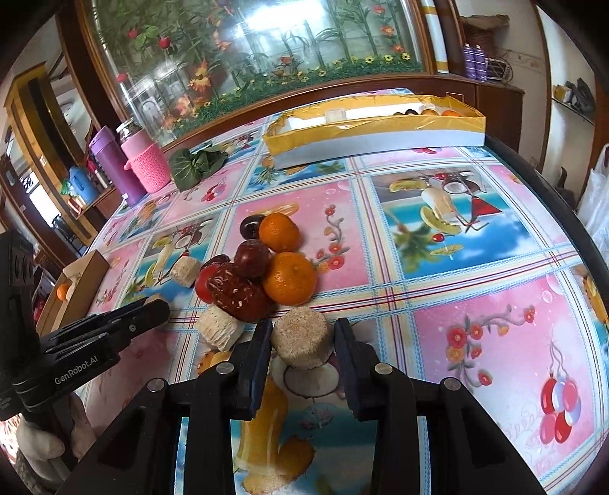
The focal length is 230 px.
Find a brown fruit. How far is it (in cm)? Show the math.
Pixel: (252, 256)
Edge pixels: (245, 277), (258, 240)
Span in pixels = √((258 - 245)² + (277 - 240)²) = 39 px
Physical span ≈ 2.2 cm
Depth = focal length × physical span / span in pixels = 230 × 2.2 / 39 = 13.0 cm
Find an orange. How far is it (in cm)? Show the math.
Pixel: (290, 277)
Edge pixels: (280, 303), (301, 253)
Span in pixels = √((301 - 280)² + (303 - 253)²) = 54 px
Physical span ≈ 3.3 cm
Depth = focal length × physical span / span in pixels = 230 × 3.3 / 54 = 14.1 cm
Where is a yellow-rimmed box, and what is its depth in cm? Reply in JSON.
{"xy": [328, 129], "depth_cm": 23.0}
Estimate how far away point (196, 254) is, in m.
0.221
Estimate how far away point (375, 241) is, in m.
0.165
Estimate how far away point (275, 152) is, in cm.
26.1
